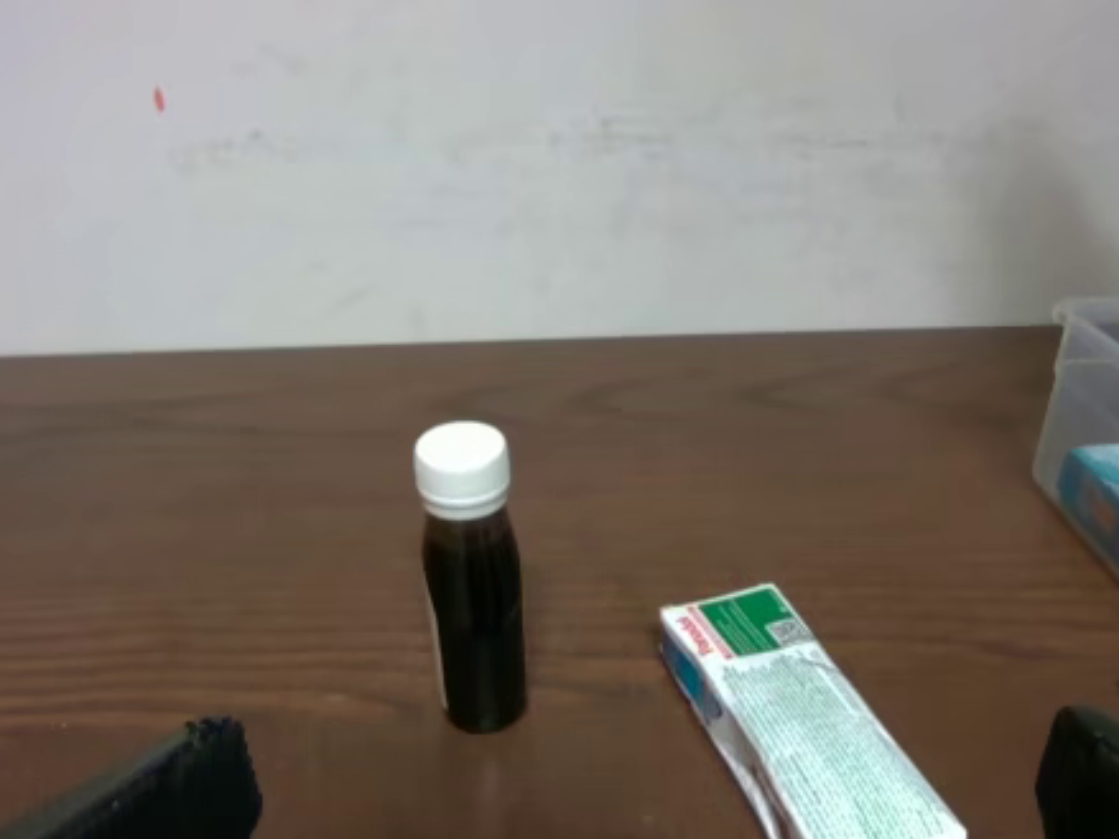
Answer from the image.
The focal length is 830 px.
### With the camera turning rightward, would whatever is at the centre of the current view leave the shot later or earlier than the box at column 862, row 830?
earlier

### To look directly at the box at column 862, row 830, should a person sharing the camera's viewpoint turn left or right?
right

